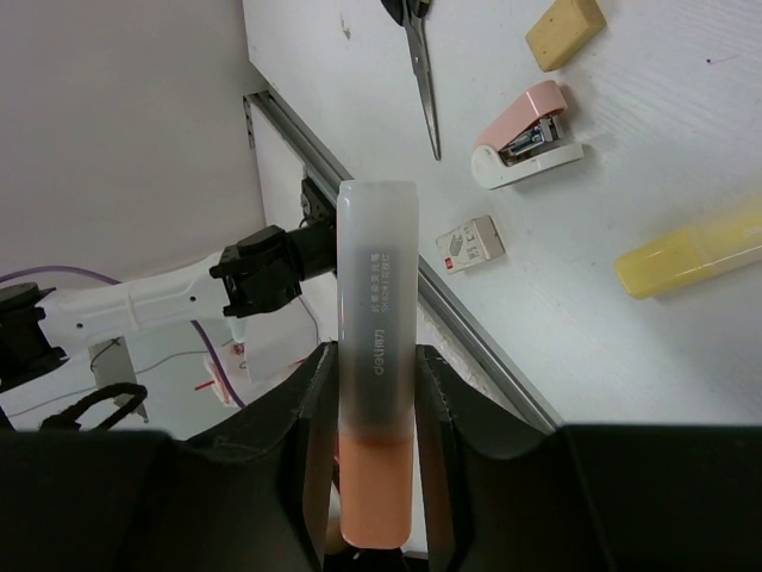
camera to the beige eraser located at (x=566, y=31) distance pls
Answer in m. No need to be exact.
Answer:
0.21 m.
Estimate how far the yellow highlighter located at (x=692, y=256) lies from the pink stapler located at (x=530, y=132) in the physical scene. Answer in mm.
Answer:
97 mm.
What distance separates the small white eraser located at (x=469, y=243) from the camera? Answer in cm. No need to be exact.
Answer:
33 cm.
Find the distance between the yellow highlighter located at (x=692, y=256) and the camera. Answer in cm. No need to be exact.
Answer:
19 cm.
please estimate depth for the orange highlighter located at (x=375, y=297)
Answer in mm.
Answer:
133 mm.
